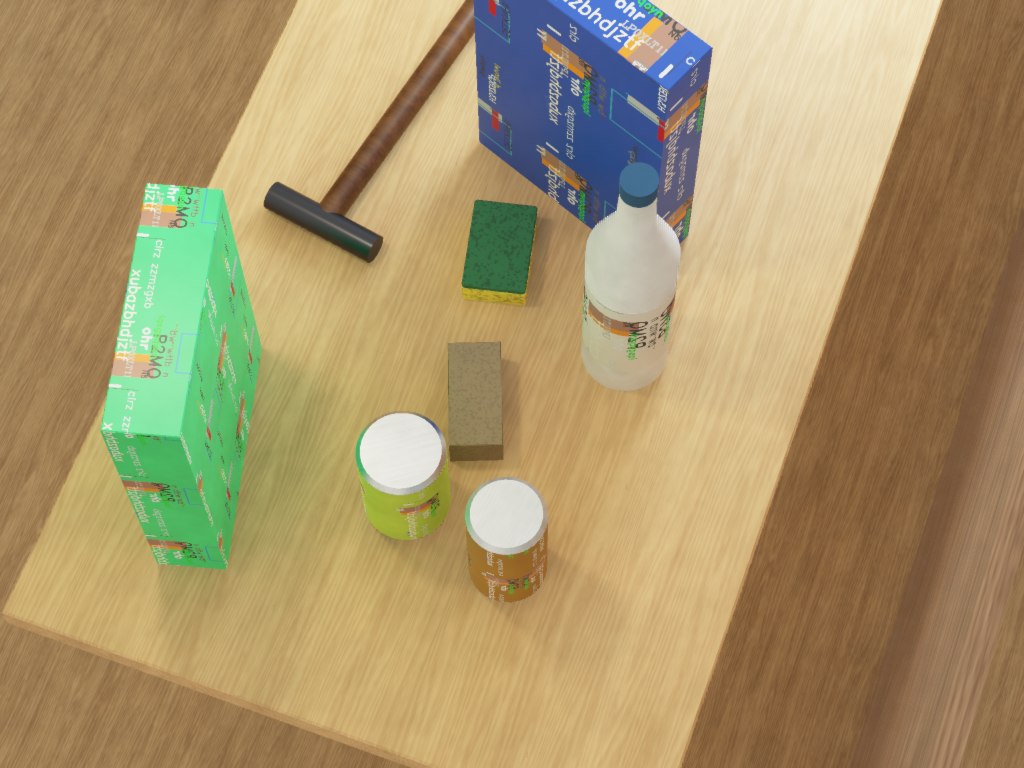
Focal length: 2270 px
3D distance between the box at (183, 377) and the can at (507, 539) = 0.29 m
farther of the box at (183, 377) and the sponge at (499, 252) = the sponge
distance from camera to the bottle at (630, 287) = 1.80 m
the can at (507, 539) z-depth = 1.78 m
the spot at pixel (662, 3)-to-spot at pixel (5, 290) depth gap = 0.83 m
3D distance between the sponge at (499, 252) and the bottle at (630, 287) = 0.23 m
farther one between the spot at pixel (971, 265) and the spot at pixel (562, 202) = the spot at pixel (971, 265)
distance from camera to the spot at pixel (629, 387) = 1.97 m
